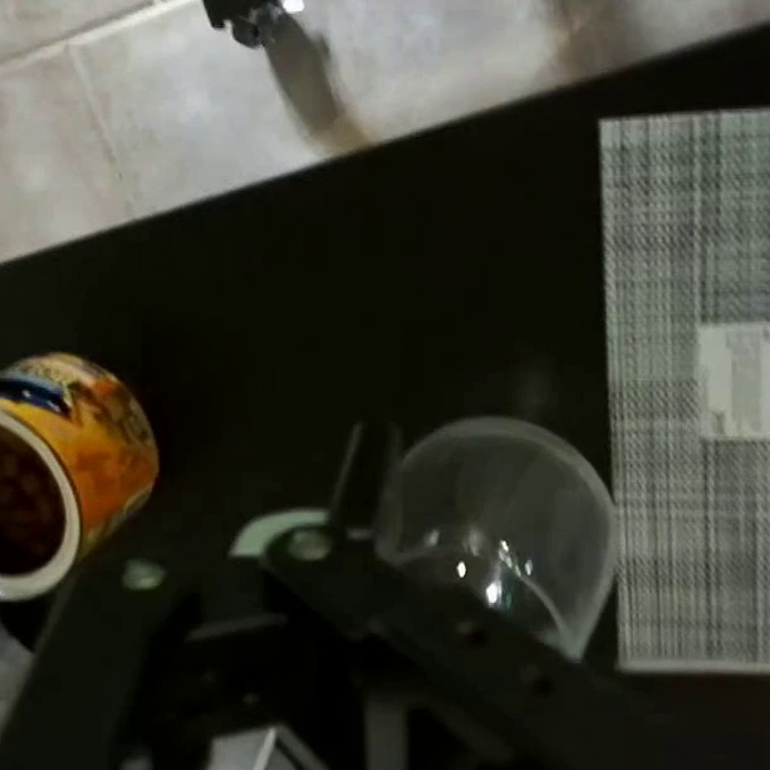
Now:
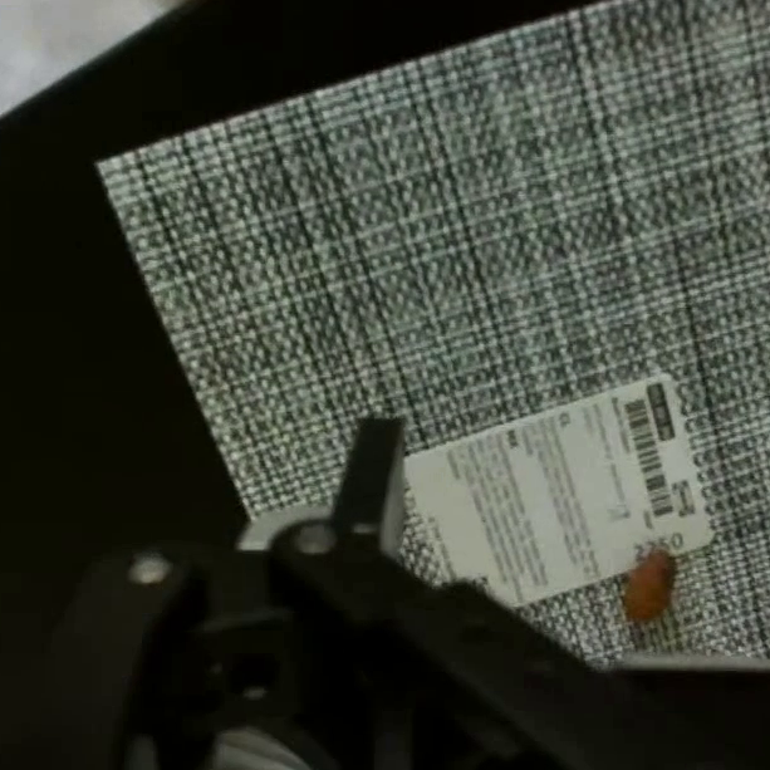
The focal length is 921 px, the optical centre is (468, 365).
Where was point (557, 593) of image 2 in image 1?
[763, 439]
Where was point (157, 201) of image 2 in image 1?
[623, 148]
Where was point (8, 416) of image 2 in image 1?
[506, 239]
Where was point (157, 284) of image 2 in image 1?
[606, 190]
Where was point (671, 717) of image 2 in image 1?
on the gripper
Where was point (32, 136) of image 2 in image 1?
[575, 102]
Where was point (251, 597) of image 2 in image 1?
on the gripper
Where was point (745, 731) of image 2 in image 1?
on the gripper
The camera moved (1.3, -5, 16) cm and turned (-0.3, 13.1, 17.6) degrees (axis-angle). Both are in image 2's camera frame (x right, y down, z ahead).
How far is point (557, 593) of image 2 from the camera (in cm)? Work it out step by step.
Same point in image 1: (763, 439)
Lens distortion: small
Without the rotation = (763, 439) rotated by (0.3, -13.1, -17.6) degrees = (553, 374)
Shift in y = 374 - 593 = -219 px
Pixels from centre = 374 - 365 = 9 px
Depth = (focal length * move down - pixels from centre * move ahead) / shift = (921 * (-5) - 9 * 16) / (-219) = (-4605 - 144) / (-219) = -4749 / (-219) = 21.7 cm
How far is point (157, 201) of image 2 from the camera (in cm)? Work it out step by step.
Same point in image 1: (623, 148)
Lens distortion: small
Without the rotation = (623, 148) rotated by (0.3, -13.1, -17.6) degrees = (341, 139)
Shift in x = 341 - 157 = 184 px
Pixels from centre = 341 - 468 = -127 px
Depth = (focal length * move right - pixels from centre * move ahead) / shift = (921 * 1.3 - (-127) * 16) / 184 = (1197.3 - (-2032)) / 184 = 3229.3 / 184 = 17.6 cm
